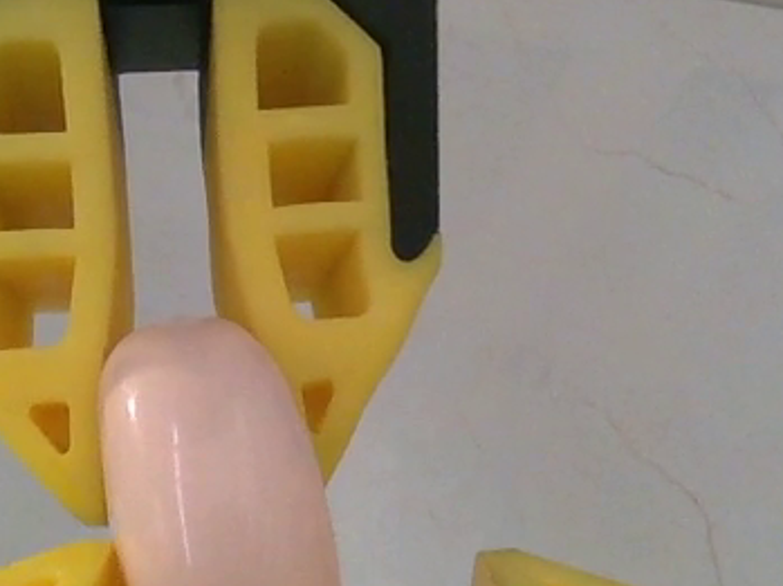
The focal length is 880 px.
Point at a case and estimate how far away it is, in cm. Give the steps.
Position in the image: (223, 569)
Edge pixels: (121, 566), (331, 530)
Size in pixels = √((331 - 121)² + (566 - 530)²) = 213 px
Physical size ≈ 2.0 cm
Distance from the camera = focal length · physical size / size in pixels = 880 · 2.0 / 213 = 8.3 cm
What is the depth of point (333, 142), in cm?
10.3
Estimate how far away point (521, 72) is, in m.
0.568
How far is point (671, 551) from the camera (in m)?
0.390
